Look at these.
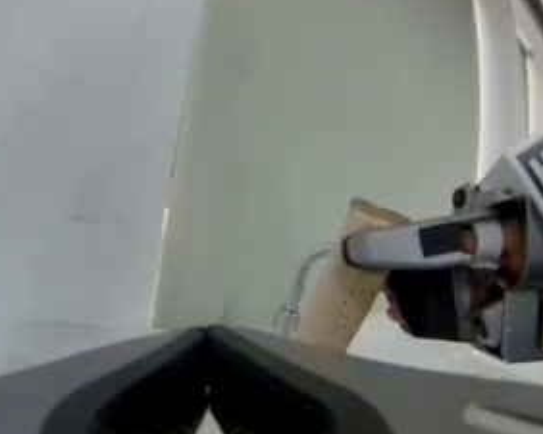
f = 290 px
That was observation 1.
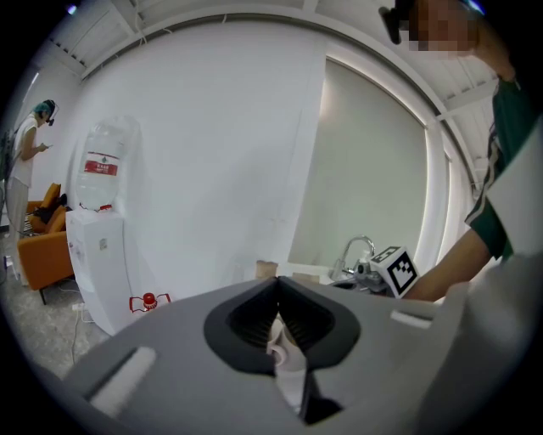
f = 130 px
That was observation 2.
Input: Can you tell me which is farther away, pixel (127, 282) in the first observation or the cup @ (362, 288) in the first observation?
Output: Pixel (127, 282) in the first observation
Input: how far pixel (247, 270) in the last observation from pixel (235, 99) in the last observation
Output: 0.847 m
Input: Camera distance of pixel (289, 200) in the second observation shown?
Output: 0.575 m
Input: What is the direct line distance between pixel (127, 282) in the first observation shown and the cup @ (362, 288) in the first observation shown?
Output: 0.395 m
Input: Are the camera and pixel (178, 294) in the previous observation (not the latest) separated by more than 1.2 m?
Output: No
